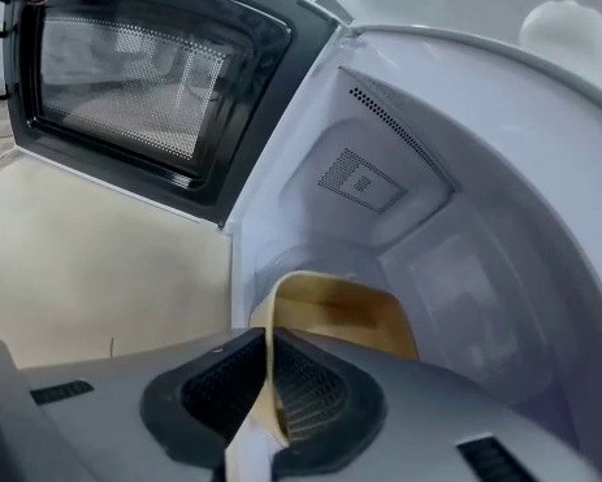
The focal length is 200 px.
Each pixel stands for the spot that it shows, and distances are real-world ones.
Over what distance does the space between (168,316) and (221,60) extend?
0.235m

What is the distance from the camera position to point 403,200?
0.267 meters

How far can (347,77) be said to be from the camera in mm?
119

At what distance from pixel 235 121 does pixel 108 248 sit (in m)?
0.185

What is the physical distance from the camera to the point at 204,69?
0.115 metres

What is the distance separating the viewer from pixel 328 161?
0.195m

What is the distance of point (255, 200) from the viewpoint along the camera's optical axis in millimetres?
210

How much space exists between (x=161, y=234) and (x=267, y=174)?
0.142 meters

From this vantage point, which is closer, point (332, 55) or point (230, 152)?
point (332, 55)

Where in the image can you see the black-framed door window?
[150,76]

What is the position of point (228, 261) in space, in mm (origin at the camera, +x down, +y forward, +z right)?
(26, 231, -89)

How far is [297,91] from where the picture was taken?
5.28 inches

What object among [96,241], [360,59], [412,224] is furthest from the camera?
[412,224]

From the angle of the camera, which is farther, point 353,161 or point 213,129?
point 353,161

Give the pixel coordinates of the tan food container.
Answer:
(345, 311)

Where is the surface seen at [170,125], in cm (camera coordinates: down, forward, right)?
(-11.2, 14.6, -12.2)

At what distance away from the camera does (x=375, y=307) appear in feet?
0.628

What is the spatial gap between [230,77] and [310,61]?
65 mm

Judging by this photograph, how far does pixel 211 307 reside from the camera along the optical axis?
0.192 m
